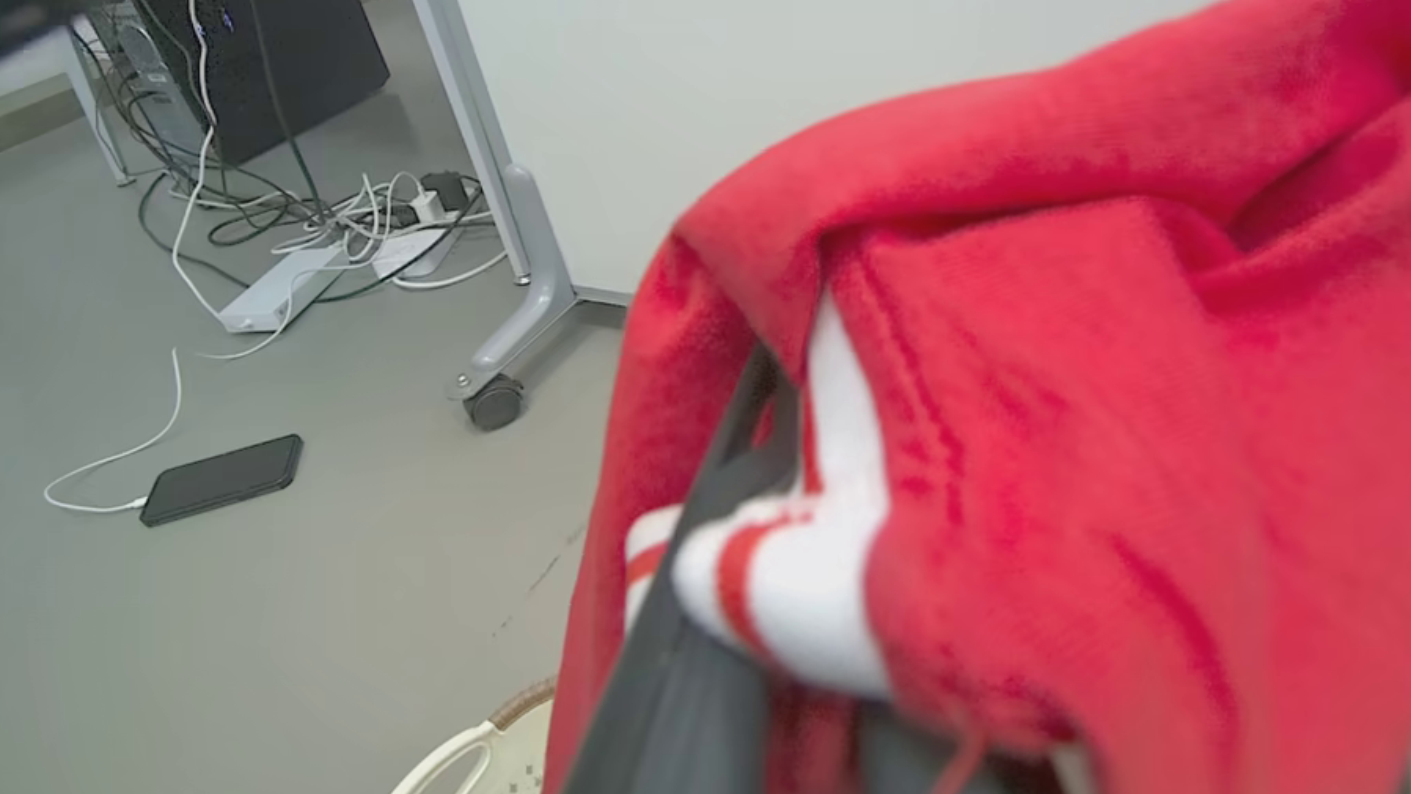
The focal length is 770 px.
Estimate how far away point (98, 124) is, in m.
1.62
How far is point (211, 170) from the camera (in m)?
1.55
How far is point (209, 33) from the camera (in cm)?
148.6
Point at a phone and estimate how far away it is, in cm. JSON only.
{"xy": [244, 474], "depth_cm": 84.9}
